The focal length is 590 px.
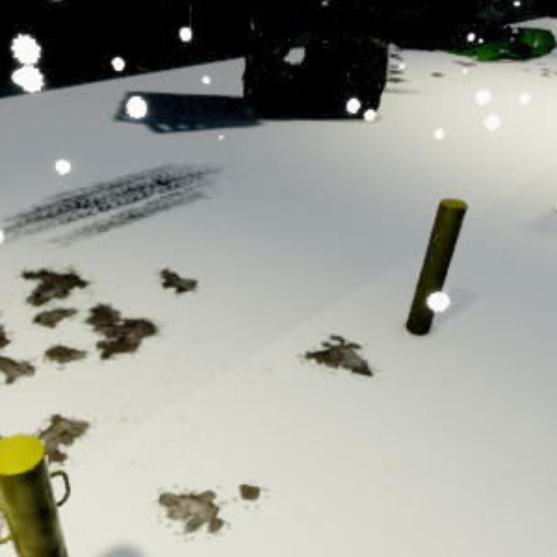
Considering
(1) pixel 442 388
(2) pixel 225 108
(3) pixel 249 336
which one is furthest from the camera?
(2) pixel 225 108

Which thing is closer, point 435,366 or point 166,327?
point 435,366

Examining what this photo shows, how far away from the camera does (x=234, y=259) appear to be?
6595 millimetres

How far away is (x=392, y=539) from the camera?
3328mm

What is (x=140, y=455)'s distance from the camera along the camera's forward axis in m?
3.72

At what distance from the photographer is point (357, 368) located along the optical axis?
480cm

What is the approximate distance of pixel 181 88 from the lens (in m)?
12.8

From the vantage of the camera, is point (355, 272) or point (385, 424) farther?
point (355, 272)

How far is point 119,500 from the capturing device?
11.1ft

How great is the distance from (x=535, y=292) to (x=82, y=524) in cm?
492

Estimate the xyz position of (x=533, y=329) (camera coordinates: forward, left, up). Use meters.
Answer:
(5.55, -2.32, -0.50)

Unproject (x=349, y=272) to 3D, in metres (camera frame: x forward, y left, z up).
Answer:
(6.56, -0.75, 0.02)

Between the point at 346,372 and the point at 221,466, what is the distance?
1454mm

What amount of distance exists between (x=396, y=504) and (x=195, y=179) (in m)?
5.98

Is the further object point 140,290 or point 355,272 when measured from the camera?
point 355,272

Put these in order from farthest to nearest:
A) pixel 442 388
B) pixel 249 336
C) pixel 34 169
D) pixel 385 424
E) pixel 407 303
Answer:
pixel 34 169, pixel 407 303, pixel 249 336, pixel 442 388, pixel 385 424

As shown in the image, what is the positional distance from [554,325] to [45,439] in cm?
455

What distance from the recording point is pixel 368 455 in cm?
392

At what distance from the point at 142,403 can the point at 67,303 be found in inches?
64.4

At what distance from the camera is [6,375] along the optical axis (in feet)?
14.9

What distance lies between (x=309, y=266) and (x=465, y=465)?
3.13 metres

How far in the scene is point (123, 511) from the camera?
331cm

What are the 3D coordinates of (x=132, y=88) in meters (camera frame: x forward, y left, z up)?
(12.47, 2.89, 3.59)
